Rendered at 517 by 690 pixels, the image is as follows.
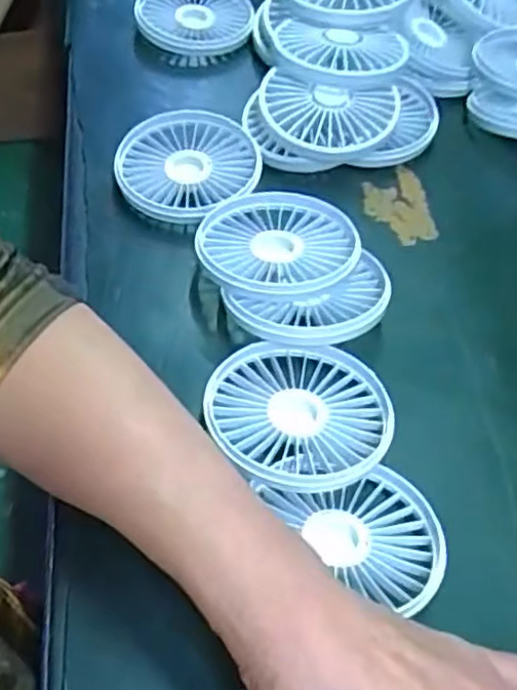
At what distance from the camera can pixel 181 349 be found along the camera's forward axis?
0.365 metres

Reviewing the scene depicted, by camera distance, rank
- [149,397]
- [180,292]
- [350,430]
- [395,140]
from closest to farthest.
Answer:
[149,397] → [350,430] → [180,292] → [395,140]

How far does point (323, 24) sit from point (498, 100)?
137 mm

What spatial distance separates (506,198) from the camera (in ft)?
1.552

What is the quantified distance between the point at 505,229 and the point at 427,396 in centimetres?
14.5

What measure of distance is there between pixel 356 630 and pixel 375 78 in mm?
357

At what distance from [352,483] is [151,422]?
0.339 feet

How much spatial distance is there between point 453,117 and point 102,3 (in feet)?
0.951

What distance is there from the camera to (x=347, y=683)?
0.200 m

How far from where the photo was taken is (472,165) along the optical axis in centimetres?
48.9

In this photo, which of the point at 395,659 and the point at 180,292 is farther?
the point at 180,292

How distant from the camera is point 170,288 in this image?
15.57 inches

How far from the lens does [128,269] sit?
404mm

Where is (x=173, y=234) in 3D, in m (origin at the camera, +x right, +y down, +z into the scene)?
(-0.052, -0.066, 0.419)

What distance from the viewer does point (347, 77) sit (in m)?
0.447

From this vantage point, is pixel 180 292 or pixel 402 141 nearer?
pixel 180 292

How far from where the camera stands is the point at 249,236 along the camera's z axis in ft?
1.323

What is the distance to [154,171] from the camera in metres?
0.439

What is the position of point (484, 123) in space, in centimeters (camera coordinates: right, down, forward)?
(15.6, -15.3, 50.7)

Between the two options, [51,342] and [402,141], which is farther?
[402,141]

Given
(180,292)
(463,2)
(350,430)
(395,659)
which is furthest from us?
(463,2)

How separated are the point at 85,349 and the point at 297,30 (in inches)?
12.69

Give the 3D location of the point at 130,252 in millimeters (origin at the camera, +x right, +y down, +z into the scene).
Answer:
(-77, -55, 413)
